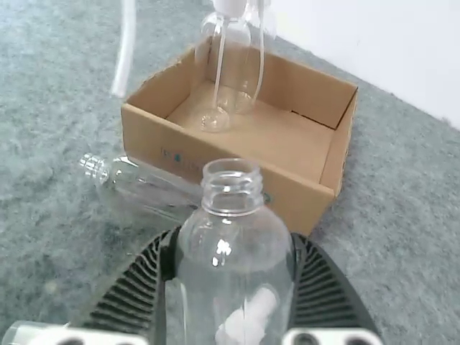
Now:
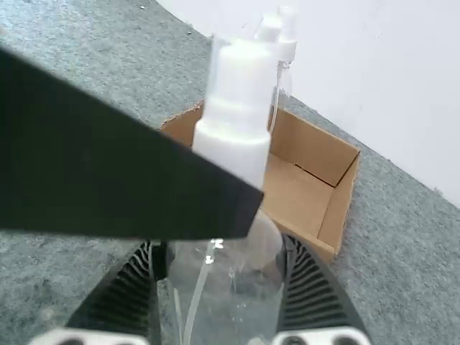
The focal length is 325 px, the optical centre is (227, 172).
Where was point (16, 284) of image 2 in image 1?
[17, 262]
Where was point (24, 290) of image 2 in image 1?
[25, 267]
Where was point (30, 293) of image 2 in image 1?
[32, 270]
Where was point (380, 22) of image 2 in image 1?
out of view
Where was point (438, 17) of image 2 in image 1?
out of view
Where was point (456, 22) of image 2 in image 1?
out of view
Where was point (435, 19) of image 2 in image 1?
out of view
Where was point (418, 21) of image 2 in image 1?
out of view
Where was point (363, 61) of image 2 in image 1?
out of view
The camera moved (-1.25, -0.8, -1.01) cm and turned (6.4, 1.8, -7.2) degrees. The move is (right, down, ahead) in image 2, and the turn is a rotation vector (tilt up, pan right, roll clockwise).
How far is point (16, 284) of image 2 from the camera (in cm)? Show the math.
Same point in image 1: (17, 262)
Lens distortion: small
Corrected for the turn = (17, 262) rotated by (-6.4, -1.8, 7.2) degrees = (-18, 275)
Shift in x = -18 - 16 = -34 px
Pixels from centre = -18 - 227 = -245 px
Depth = (focal length · move right - pixels from centre · move ahead) / shift = (325 · (-1.25) - (-245) · (-1.01)) / (-34) = (-406.25 - 247.45) / (-34) = -653.7 / (-34) = 19.2 cm
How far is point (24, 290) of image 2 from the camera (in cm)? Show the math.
Same point in image 1: (25, 267)
Lens distortion: small
Corrected for the turn = (25, 267) rotated by (-6.4, -1.8, 7.2) degrees = (-10, 282)
Shift in x = -10 - 24 = -34 px
Pixels from centre = -10 - 227 = -237 px
Depth = (focal length · move right - pixels from centre · move ahead) / shift = (325 · (-1.25) - (-237) · (-1.01)) / (-34) = (-406.25 - 239.37) / (-34) = -645.62 / (-34) = 19.0 cm
